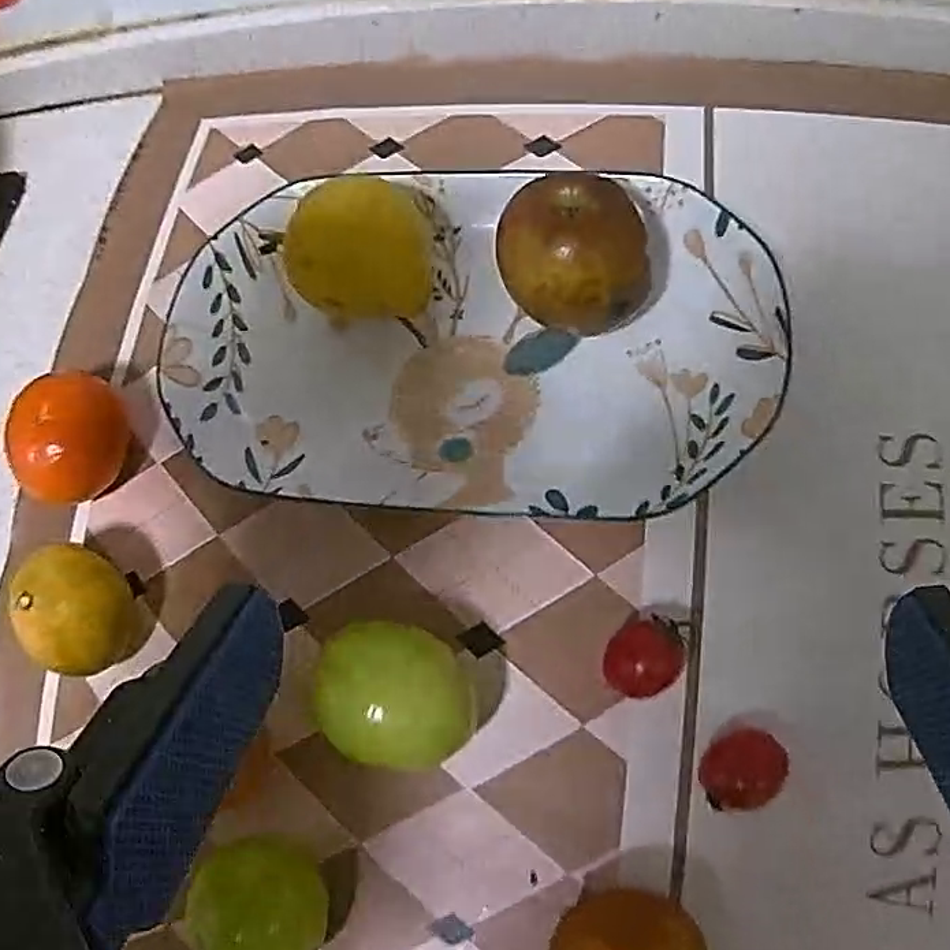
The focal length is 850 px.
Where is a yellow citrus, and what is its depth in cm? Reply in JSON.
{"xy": [73, 608], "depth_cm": 28.3}
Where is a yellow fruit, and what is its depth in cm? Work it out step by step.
Location: (360, 245)
Edge pixels: (358, 174), (358, 317)
Span in the image = 317 - 174 = 143 px
Physical span ≈ 5.9 cm
Depth = focal length * physical span / span in the image = 850 * 5.9 / 143 = 35.1 cm
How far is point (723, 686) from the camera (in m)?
0.300
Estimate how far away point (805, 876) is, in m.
0.266
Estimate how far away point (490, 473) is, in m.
0.329
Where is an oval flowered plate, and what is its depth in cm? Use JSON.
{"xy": [723, 420], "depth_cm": 32.9}
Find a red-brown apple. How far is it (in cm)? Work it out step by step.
Location: (573, 250)
Edge pixels: (565, 334), (589, 172)
Span in the image = sqrt((589 - 565)^2 + (334 - 172)^2) = 164 px
Physical span ≈ 6.4 cm
Depth = focal length * physical span / span in the image = 850 * 6.4 / 164 = 33.2 cm
